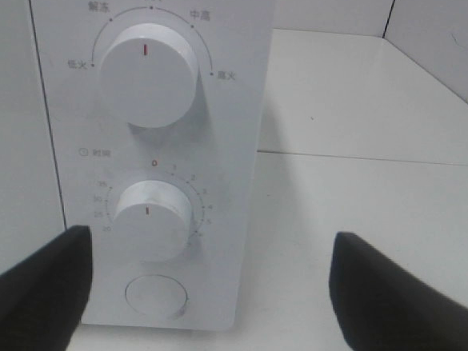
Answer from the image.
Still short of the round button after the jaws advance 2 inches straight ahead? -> yep
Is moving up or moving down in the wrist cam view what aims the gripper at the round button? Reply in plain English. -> Down, in its own frame.
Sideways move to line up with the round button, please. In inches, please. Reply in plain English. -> 1.3 inches left, roughly.
